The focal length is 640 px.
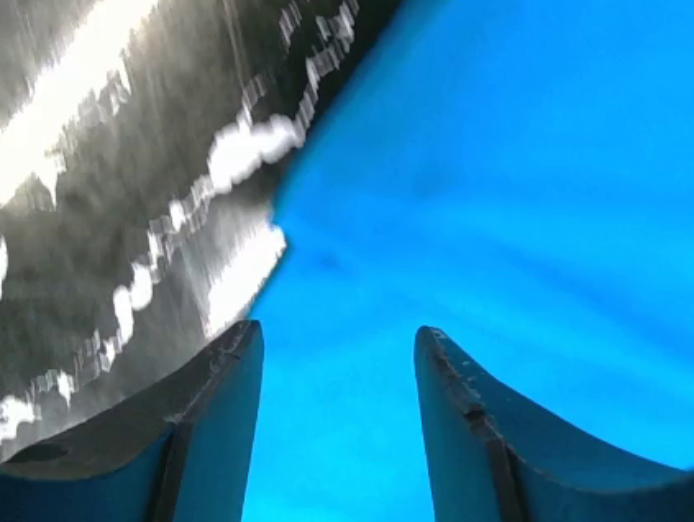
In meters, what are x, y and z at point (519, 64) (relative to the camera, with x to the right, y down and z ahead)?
(0.046, -0.052, 0.169)

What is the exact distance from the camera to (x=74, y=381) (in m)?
0.205

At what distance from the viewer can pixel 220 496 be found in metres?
0.104

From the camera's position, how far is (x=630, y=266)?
20.1 centimetres

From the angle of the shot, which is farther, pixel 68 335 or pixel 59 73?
pixel 68 335

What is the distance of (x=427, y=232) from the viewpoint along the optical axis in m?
0.189

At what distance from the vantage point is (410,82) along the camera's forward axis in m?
0.169

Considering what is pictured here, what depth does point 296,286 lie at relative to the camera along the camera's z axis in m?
0.195

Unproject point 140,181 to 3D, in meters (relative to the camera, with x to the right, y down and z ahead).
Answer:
(-0.057, -0.022, 0.176)

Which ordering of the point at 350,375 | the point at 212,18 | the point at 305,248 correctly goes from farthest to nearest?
the point at 350,375, the point at 305,248, the point at 212,18

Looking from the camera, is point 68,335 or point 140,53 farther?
point 68,335

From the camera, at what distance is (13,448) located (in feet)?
0.706

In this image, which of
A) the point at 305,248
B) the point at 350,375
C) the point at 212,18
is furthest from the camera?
the point at 350,375

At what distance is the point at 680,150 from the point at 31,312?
0.197 metres

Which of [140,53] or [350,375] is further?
[350,375]

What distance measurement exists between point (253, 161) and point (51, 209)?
0.191 feet

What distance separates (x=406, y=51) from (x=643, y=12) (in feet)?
0.206

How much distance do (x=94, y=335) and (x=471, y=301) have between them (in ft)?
0.387

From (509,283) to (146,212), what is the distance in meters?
0.111

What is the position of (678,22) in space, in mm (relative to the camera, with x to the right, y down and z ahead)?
(87, -63, 167)

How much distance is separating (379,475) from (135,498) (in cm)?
18.2

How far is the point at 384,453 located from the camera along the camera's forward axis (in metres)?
0.229

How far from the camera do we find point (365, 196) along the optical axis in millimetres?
183
